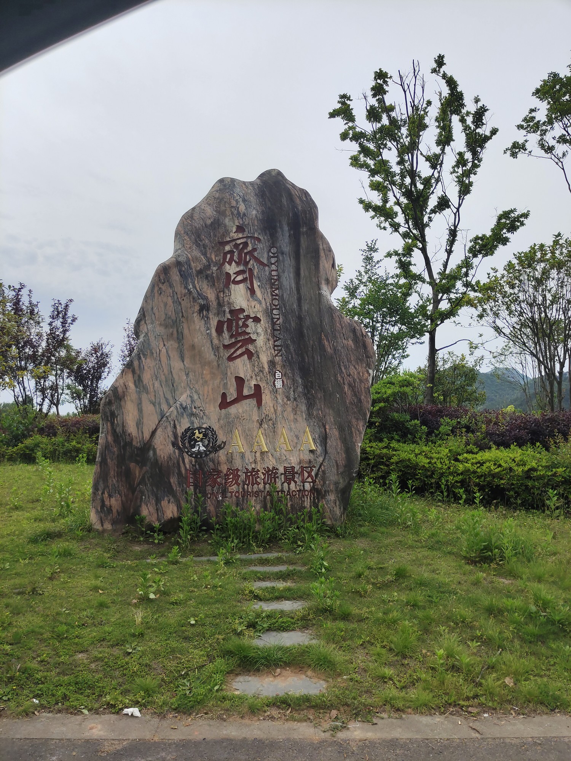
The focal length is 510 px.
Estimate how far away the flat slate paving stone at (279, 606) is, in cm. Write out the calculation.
Edge pixels: (252, 605), (306, 605)
True span: about 39.1 cm
Span in pixels = 306 - 252 = 54 px
Distance = focal length * true span / span in pixels = 510 * 39.1 / 54 = 369.3 cm
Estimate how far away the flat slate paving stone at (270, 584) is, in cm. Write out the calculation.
Edge pixels: (252, 585), (293, 582)
True span: about 32.7 cm
Span in pixels = sqrt((293 - 252)^2 + (585 - 582)^2) = 41 px
Distance = focal length * true span / span in pixels = 510 * 32.7 / 41 = 406.8 cm
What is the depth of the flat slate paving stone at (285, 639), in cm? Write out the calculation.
Edge pixels: (253, 640), (316, 640)
True span: about 39.6 cm
Span in pixels = 316 - 253 = 63 px
Distance = focal length * true span / span in pixels = 510 * 39.6 / 63 = 320.6 cm
